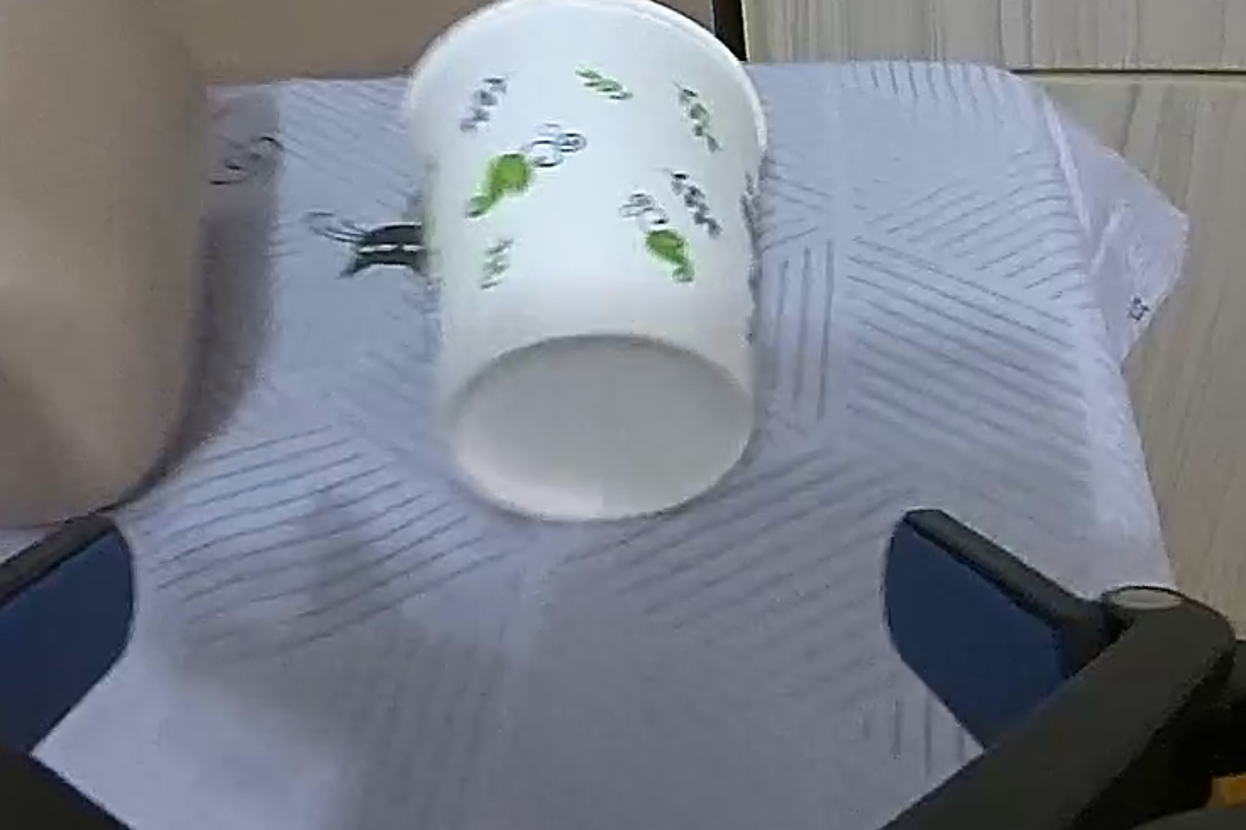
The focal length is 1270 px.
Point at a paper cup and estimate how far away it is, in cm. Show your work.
Position in the image: (591, 139)
Opposite edges: (429, 268), (752, 237)
Size in the image = √((752 - 429)² + (268 - 237)²) = 324 px
True size ≈ 5.6 cm
Depth = focal length · true size / size in the image = 1270 · 5.6 / 324 = 22.0 cm
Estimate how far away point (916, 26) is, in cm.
53.7
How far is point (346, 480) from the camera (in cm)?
24.1
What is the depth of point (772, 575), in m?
0.21
